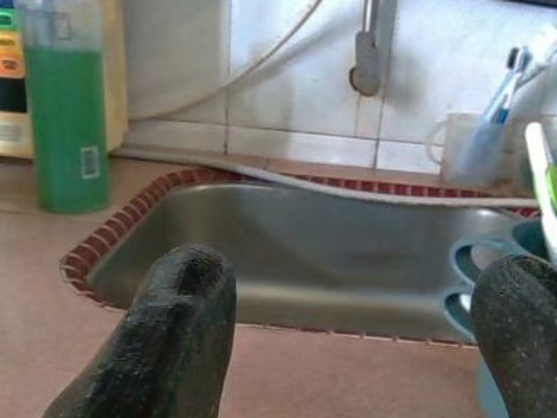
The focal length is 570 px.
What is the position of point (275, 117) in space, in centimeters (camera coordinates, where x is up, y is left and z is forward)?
(11.4, 0.2, 71.0)

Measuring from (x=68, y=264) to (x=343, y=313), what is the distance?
0.354 meters

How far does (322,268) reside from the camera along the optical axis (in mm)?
673

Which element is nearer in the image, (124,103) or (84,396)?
(84,396)

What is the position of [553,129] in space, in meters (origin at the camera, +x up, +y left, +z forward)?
(0.083, -0.288, 0.572)

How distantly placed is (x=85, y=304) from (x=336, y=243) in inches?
14.33

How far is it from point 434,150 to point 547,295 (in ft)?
2.089

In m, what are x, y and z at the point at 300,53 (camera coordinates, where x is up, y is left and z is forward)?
(0.186, -0.028, 0.682)

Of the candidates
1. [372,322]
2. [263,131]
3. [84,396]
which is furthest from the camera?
[263,131]

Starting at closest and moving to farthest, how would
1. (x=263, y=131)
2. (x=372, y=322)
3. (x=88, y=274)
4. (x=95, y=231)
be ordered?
(x=88, y=274)
(x=95, y=231)
(x=372, y=322)
(x=263, y=131)

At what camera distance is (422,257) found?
0.654 metres

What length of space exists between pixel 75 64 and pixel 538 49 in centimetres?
45.1

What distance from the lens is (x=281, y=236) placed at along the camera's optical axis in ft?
2.178

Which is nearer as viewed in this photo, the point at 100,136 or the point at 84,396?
the point at 84,396

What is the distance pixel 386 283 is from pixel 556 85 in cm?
31.5

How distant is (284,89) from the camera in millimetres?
698

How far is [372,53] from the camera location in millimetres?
606

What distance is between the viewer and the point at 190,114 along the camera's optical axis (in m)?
0.719

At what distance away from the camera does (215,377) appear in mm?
88

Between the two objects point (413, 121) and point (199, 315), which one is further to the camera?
point (413, 121)

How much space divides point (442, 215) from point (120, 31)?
415 millimetres

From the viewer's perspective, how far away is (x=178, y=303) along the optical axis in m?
0.080

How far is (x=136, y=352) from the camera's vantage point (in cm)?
6.9
